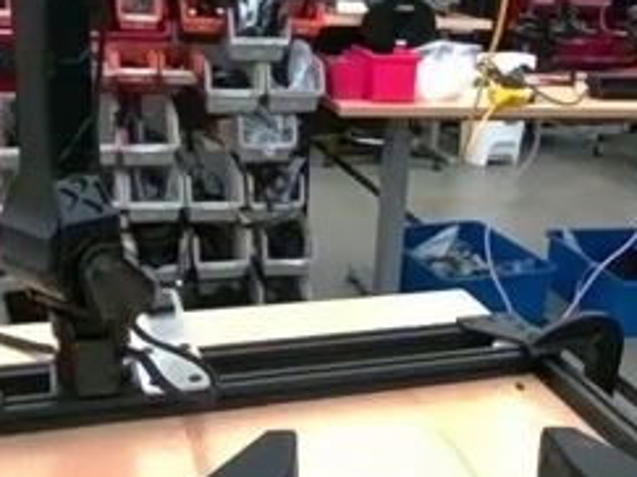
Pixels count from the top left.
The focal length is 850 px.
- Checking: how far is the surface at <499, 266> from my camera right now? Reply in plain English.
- Roughly 2.82 meters.
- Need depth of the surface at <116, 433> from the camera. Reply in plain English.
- Estimated at 0.60 meters.
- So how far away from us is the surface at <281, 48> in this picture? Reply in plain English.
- Estimated at 2.14 meters.
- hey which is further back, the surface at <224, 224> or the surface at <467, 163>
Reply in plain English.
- The surface at <467, 163>, by depth.
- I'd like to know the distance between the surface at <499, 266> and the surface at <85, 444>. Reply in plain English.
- approx 2.36 meters
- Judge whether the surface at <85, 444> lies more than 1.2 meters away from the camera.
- No.
